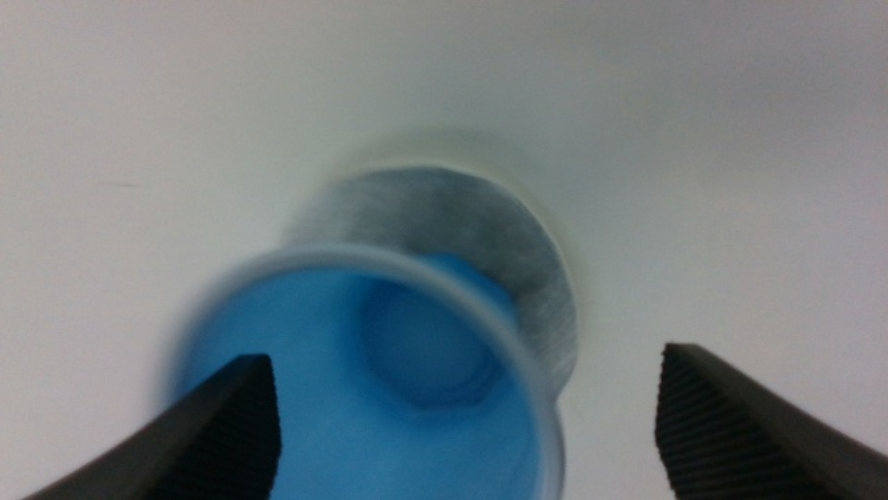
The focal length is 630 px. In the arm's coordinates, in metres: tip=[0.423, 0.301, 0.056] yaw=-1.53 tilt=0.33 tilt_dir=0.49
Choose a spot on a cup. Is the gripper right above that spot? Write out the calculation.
Cup: at (403, 346)
Going straight down, the gripper lands at: (493, 362)
Offset right in the picture ~ -0.025 m
Offset up in the picture ~ 0.004 m
Picture right, in the arm's axes = (cos(yaw), sin(yaw)) = (cos(-1.53), sin(-1.53)) = (0.041, -0.999)
Picture up, in the arm's axes = (-sin(yaw), cos(yaw)) = (0.999, 0.041)
Move = offset right * picture right + offset up * picture up = -0.025 * (0.041, -0.999) + 0.004 * (0.999, 0.041) = (0.003, 0.025) m
New position = tip + move = (0.423, 0.301) + (0.003, 0.025) = (0.426, 0.326) m
Distance to move = sqrt(0.003**2 + 0.025**2) = 0.025 m
Lined up (within 0.02 m)? 0.025 >= 0.02, so no
